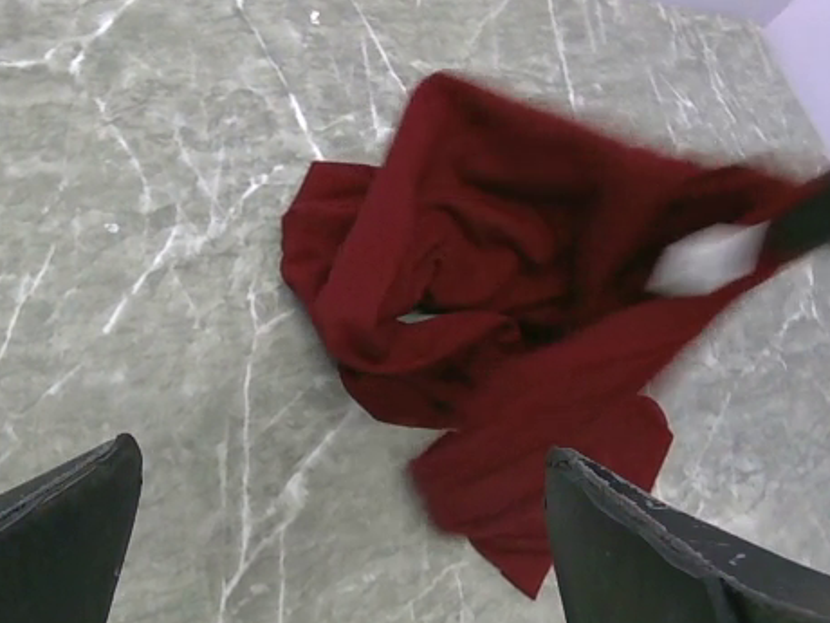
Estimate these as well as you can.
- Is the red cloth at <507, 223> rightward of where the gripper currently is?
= yes
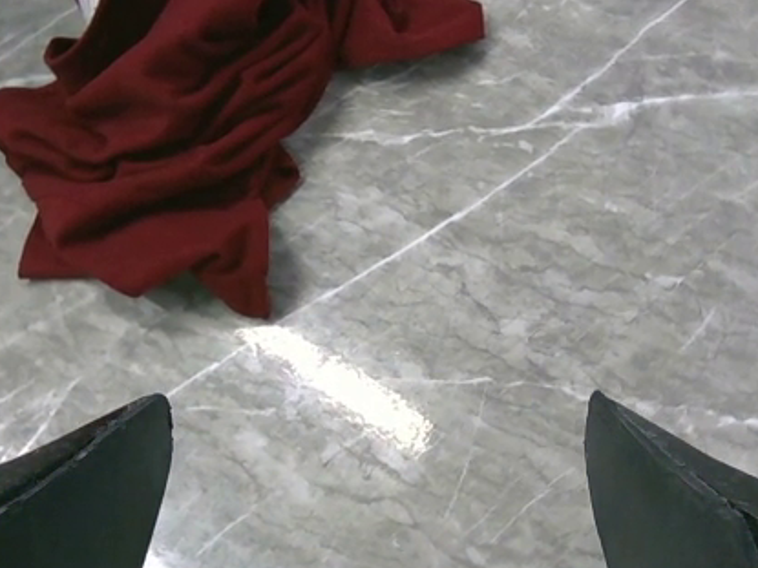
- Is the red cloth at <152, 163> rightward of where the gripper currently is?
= no
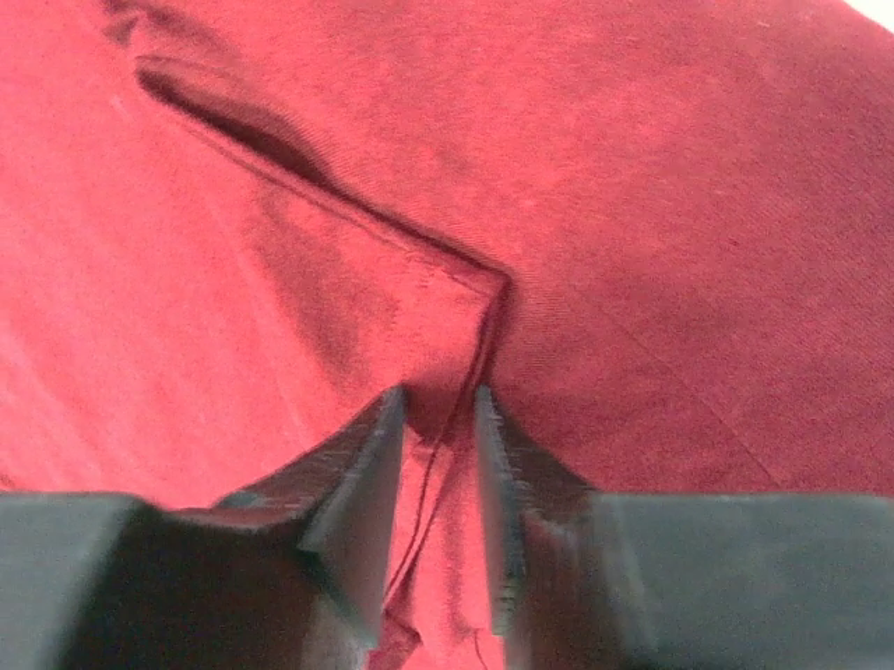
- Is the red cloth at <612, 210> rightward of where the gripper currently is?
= yes
